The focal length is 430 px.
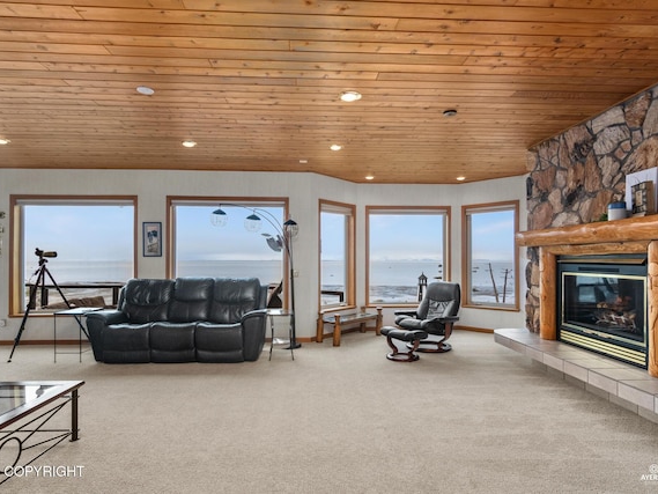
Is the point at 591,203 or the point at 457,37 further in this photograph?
the point at 591,203

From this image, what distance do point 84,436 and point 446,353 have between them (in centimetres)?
413

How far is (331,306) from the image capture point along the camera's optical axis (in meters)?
7.09

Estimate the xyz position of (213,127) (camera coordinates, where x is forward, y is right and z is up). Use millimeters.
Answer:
(4374, -1174, 1210)

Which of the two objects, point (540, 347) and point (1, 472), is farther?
point (540, 347)

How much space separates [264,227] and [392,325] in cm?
273

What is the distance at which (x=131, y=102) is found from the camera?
12.0ft

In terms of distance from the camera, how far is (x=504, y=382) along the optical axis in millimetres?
4261

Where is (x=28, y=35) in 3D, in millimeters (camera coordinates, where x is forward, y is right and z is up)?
(2559, -1789, 1260)

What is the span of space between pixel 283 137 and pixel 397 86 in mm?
1685

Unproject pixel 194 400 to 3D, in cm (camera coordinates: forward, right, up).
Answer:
(371, -116, -133)

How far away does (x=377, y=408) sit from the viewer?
3516mm

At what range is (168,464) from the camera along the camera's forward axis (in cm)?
257

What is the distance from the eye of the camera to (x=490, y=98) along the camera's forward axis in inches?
142

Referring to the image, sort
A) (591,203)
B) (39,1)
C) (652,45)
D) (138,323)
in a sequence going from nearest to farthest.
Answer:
(39,1) → (652,45) → (591,203) → (138,323)

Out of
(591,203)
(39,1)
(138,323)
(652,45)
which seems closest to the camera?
(39,1)

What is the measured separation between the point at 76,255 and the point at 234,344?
3.58 metres

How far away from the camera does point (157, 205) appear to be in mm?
6365

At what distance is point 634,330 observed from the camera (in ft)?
11.9

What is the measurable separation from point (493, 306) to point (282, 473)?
560 cm

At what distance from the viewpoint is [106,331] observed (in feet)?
16.2

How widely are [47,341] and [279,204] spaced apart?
384 centimetres
